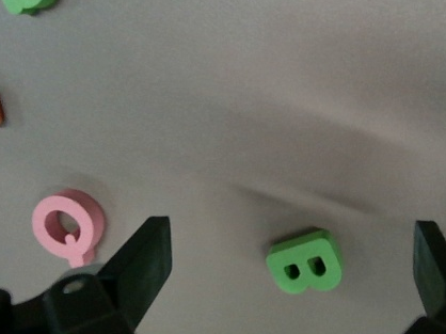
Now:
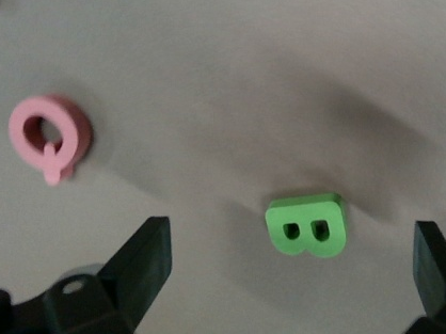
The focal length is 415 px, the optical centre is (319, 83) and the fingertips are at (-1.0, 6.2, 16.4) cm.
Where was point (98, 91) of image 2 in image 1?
[104, 179]
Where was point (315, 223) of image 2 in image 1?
[311, 260]
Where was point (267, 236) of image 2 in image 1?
[271, 281]
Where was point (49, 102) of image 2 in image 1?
[64, 198]
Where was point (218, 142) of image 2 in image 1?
[215, 204]
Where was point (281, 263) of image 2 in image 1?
[290, 302]
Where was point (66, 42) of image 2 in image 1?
[70, 143]
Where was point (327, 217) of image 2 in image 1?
[320, 254]
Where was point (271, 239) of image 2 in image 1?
[276, 283]
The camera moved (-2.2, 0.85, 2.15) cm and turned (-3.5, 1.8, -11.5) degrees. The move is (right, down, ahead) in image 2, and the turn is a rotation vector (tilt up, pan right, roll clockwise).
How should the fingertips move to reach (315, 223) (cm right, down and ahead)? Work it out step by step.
In image 1: (311, 260)
Lens distortion: small
Without the rotation = (311, 260) rotated by (3.5, -1.8, 11.5) degrees = (266, 225)
Shift in x = 266 − 315 = -49 px
Pixels from centre = 266 − 319 = -53 px
Depth = (focal length × move right − pixels from centre × move ahead) ÷ shift = (415 × (-2.2) − (-53) × 2.15) ÷ (-49) = (-913 − (-113.95)) ÷ (-49) = -799.05 ÷ (-49) = 16.3 cm
Right of the camera = (x − centre x) × depth ÷ focal length = (315 − 319) × 16.3 ÷ 415 = -0.2 cm
Down from the camera = (y − centre y) × depth ÷ focal length = (223 − 83) × 16.3 ÷ 415 = 5.5 cm
Offset = (right, down, depth) − fingertips = (-0.2, 5.5, 16.3) − (-1.0, 6.2, 16.4) = (0.8, -0.7, -0.1) cm
Would closing now pinch that exact spot? yes
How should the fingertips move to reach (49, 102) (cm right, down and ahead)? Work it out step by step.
In image 1: (64, 198)
Lens distortion: small
Without the rotation = (64, 198) rotated by (3.5, -1.8, 11.5) degrees = (33, 119)
Shift in y = 119 − 102 = 17 px
Pixels from centre = 119 − 83 = 36 px
Depth = (focal length × move down − pixels from centre × move ahead) ÷ shift = (415 × 0.85 − 36 × 2.15) ÷ 17 = (352.75 − 77.4) ÷ 17 = 275.35 ÷ 17 = 16.2 cm
Right of the camera = (x − centre x) × depth ÷ focal length = (49 − 319) × 16.2 ÷ 415 = -10.5 cm
Down from the camera = (y − centre y) × depth ÷ focal length = (102 − 83) × 16.2 ÷ 415 = 0.7 cm
Offset = (right, down, depth) − fingertips = (-10.5, 0.7, 16.2) − (-1.0, 6.2, 16.4) = (-9.5, -5.5, -0.2) cm
Would closing now pinch that exact spot? no
